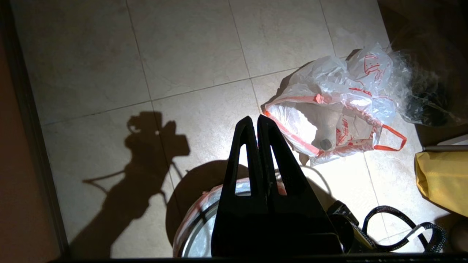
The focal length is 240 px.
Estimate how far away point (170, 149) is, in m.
0.69
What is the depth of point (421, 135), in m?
0.73
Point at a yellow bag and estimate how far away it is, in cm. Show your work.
Location: (440, 181)
Edges: (441, 146), (441, 206)
Size in the image = 206 - 146 = 60 px
Real size ≈ 17.2 cm
Depth = focal length * real size / size in the image = 240 * 17.2 / 60 = 68.8 cm
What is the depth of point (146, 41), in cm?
70.3
